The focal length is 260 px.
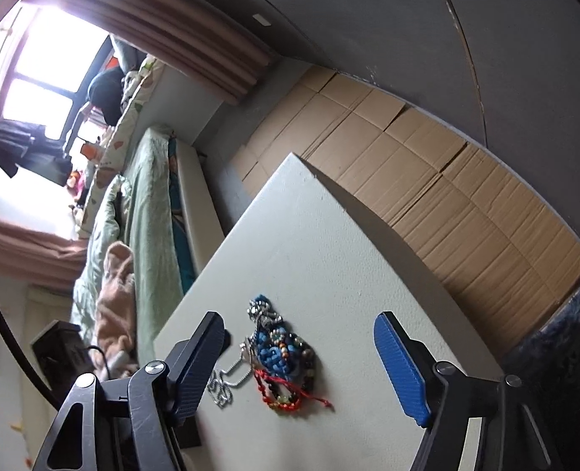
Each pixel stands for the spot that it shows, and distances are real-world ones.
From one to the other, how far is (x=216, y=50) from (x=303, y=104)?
0.654m

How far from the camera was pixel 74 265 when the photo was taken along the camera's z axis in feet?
5.293

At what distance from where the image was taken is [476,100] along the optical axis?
384 mm

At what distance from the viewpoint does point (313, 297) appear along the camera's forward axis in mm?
217

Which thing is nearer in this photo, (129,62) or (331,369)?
(331,369)

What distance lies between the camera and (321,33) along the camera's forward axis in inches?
26.68

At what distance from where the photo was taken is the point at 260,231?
0.289 meters

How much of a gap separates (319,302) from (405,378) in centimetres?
13.9

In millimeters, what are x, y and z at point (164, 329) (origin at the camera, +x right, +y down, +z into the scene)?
(-228, 167, 409)

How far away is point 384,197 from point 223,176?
94.8 centimetres

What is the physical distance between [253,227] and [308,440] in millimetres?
234

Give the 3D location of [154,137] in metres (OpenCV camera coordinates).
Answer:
(-0.742, -0.543, 1.209)

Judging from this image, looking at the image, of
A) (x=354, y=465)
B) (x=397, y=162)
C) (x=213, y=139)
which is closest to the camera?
(x=354, y=465)

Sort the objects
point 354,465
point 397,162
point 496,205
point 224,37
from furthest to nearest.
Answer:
point 224,37
point 397,162
point 496,205
point 354,465

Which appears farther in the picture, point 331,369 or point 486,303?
point 486,303

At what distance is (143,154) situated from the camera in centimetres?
108.6

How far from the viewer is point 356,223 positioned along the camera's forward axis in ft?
0.673

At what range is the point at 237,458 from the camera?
217 mm

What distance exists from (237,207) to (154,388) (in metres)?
1.140

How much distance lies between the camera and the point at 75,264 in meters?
1.610

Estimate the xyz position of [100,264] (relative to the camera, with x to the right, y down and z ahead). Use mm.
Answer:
(-733, 99, 798)

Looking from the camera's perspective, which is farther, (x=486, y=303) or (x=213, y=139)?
(x=213, y=139)

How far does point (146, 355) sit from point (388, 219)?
0.674 meters
